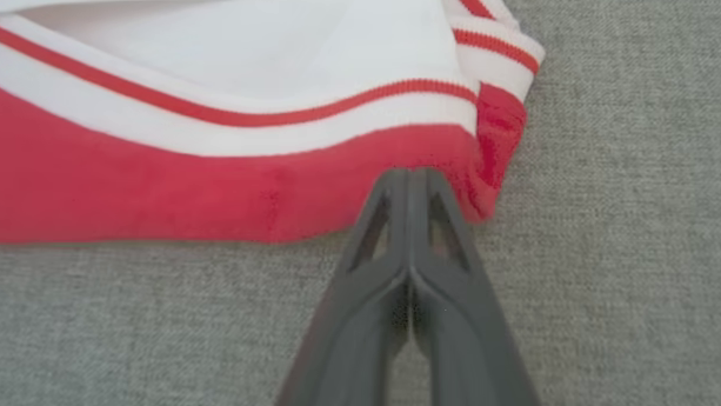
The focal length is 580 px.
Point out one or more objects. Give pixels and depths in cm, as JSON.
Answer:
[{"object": "red hem", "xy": [31, 172], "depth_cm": 13.7}]

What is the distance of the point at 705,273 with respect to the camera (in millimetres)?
114

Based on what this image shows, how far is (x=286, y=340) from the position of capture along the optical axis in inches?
4.89

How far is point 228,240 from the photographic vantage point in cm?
13.3

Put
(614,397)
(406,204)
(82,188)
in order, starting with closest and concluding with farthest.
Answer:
(406,204)
(614,397)
(82,188)

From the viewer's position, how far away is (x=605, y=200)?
0.12 meters

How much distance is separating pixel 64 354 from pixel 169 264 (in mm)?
27

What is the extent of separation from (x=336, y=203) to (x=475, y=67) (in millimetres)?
42

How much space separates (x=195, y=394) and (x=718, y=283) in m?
0.11

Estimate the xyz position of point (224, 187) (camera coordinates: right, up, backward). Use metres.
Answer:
(-0.029, 0.004, -0.126)

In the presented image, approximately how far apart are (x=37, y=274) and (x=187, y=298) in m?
0.04

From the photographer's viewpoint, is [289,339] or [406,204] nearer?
[406,204]

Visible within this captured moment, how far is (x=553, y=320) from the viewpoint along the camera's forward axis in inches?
4.60

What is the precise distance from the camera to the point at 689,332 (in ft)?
0.37

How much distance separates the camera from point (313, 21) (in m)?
0.13

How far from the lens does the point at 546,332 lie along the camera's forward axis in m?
0.12

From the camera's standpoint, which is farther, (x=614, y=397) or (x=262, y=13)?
(x=262, y=13)

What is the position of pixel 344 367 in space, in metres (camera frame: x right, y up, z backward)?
(-0.002, -0.018, -0.068)
